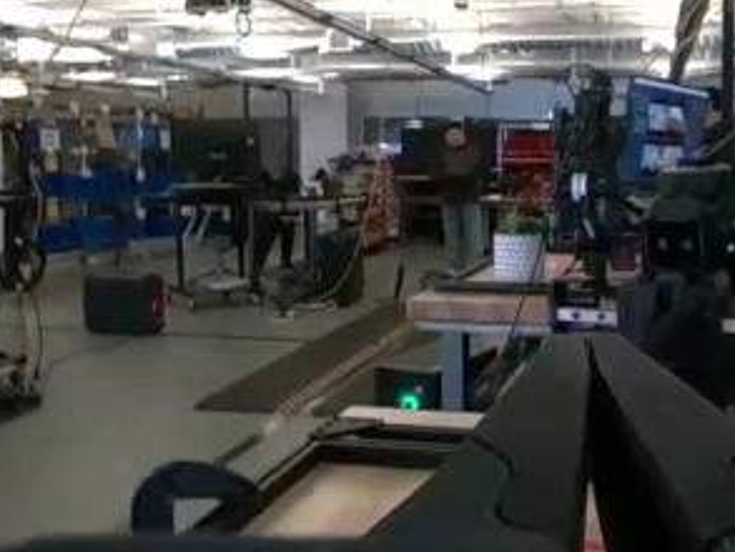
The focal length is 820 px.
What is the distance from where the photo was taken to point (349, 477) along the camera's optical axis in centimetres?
79.6

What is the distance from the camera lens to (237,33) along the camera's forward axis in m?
5.549

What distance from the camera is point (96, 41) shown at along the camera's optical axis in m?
5.568

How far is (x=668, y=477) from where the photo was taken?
0.066 metres

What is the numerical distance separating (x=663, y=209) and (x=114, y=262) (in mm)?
5432

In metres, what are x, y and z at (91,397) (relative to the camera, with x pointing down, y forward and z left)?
(0.570, 4.199, 1.277)

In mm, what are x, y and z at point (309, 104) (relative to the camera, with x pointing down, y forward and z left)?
(-1174, 5645, 369)

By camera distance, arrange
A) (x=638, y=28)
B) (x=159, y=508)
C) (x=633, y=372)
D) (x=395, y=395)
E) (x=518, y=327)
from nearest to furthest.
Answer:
(x=633, y=372)
(x=159, y=508)
(x=518, y=327)
(x=395, y=395)
(x=638, y=28)

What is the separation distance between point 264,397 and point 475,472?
3.865 metres

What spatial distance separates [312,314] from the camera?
5.339 meters

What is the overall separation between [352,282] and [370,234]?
0.333 m

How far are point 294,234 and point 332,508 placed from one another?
4.995 meters

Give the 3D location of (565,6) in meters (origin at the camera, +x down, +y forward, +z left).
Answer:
(-1.780, 5.143, -1.301)

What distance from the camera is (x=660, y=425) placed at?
75 millimetres

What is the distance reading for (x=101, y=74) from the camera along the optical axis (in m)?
5.643

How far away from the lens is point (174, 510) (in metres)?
0.721

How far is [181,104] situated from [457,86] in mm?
1850

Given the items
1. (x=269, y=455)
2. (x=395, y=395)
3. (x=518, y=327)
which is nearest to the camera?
(x=269, y=455)

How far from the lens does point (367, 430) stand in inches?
34.30

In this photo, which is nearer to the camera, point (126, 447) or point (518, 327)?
point (518, 327)

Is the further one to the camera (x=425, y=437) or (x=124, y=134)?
(x=124, y=134)

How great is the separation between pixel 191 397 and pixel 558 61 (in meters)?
3.096

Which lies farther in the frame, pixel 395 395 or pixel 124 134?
pixel 124 134
